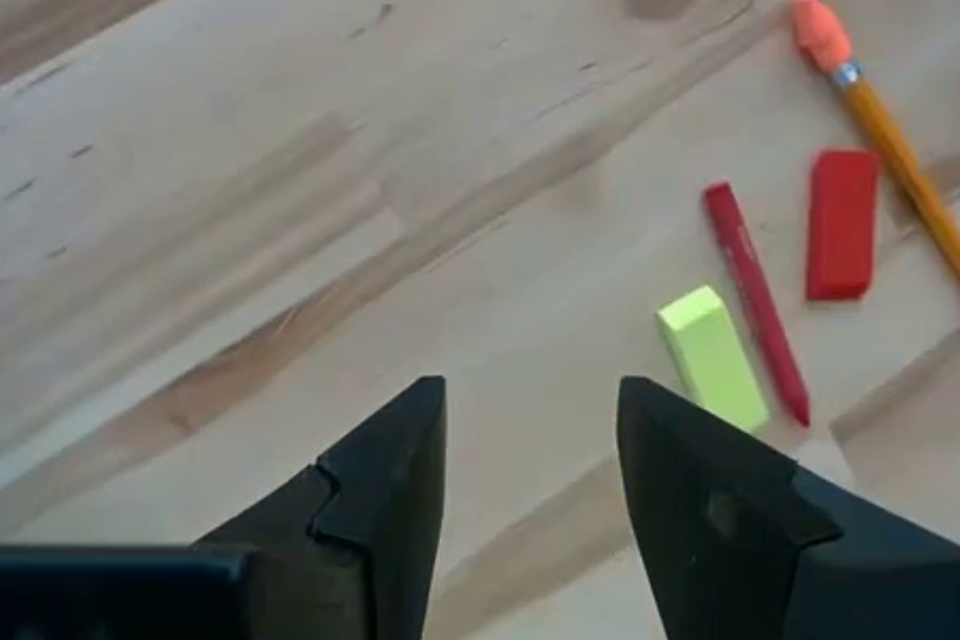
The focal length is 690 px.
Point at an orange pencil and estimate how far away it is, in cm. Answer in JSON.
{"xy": [948, 222], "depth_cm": 23.6}
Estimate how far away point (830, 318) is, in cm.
23.7
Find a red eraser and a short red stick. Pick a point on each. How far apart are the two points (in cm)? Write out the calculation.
Red eraser: at (841, 222), depth ~ 22.8 cm
Short red stick: at (758, 304), depth ~ 22.5 cm
Gap across the image ~ 3.9 cm
Depth gap = 22.8 - 22.5 = 0.3 cm
Distance = sqrt(gap across the image**2 + depth gap**2) = sqrt(3.9**2 + 0.3**2) = 3.9 cm
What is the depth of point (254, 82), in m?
0.191
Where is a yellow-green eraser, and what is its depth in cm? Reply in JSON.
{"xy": [713, 355], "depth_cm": 22.3}
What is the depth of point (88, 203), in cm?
18.5
